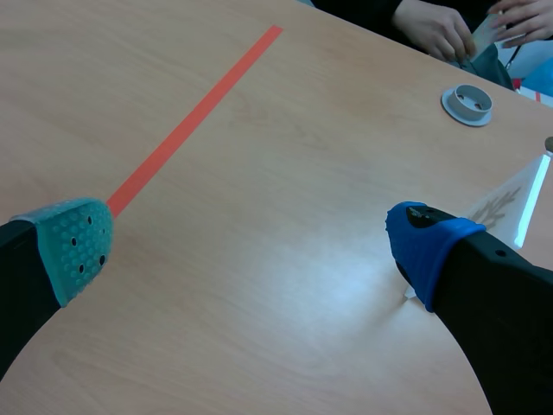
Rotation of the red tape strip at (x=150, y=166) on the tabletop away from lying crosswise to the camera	64°
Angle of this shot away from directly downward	31°
